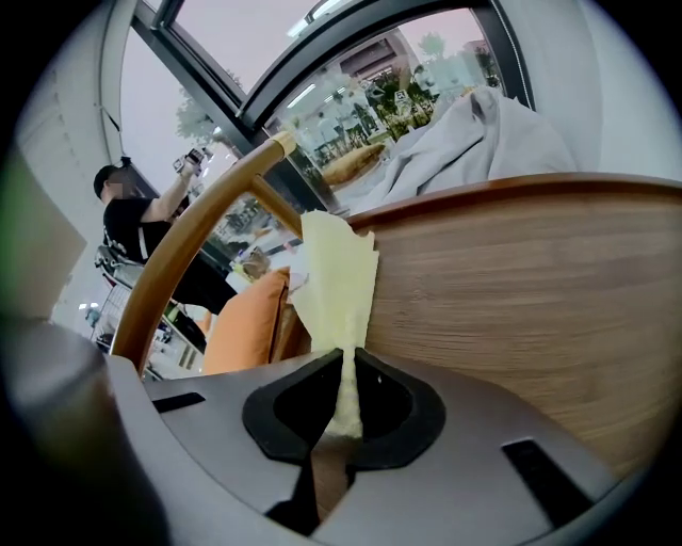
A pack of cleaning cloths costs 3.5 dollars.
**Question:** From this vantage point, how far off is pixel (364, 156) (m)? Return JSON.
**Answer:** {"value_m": 1.144}

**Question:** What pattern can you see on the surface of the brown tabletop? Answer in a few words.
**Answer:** Fine streaky grain lines

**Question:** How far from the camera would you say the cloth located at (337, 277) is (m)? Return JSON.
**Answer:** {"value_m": 0.134}

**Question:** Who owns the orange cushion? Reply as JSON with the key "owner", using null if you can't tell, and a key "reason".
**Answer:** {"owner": null, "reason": "The photo can't show who owns the cushion."}

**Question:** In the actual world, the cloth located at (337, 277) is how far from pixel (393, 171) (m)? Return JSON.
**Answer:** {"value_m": 0.482}

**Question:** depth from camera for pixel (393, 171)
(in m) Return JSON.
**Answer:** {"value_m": 0.454}

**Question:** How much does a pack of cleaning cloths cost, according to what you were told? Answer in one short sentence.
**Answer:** A pack of cleaning cloths costs 3.5 dollars.

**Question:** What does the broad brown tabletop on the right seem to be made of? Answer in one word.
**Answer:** Wood

